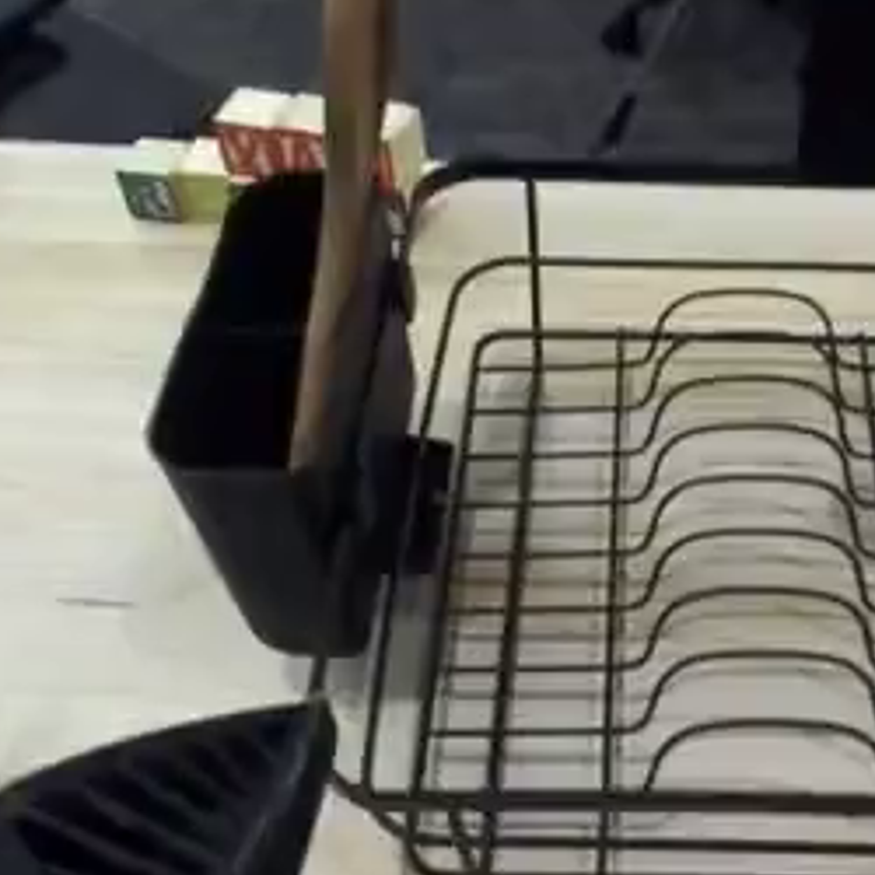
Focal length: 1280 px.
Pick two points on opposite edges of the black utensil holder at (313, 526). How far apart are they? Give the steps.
Real span ≈ 16.7 cm
Edges: (237, 200), (350, 652)
Span in pixels = sqrt((350 - 237)^2 + (652 - 200)^2) = 466 px
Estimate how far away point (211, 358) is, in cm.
42.2
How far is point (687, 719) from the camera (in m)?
0.47
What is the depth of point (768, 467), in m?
0.55
